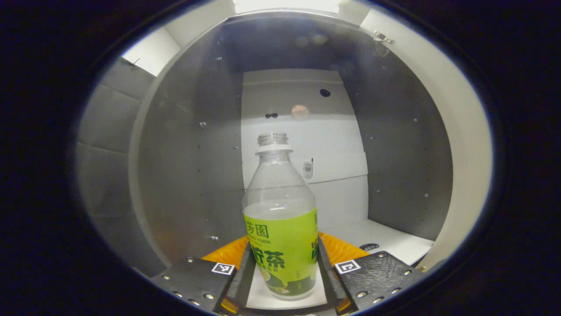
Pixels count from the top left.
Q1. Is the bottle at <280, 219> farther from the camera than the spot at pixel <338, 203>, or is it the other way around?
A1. The spot at pixel <338, 203>

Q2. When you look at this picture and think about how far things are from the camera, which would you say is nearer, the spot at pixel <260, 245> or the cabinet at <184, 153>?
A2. The spot at pixel <260, 245>

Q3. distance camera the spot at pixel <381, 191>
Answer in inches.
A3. 11.8 in

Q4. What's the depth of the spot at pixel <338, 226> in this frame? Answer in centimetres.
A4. 34.7 cm

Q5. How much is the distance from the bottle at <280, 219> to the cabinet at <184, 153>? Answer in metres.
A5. 0.115 m

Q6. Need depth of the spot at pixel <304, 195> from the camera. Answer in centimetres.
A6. 10.2 cm

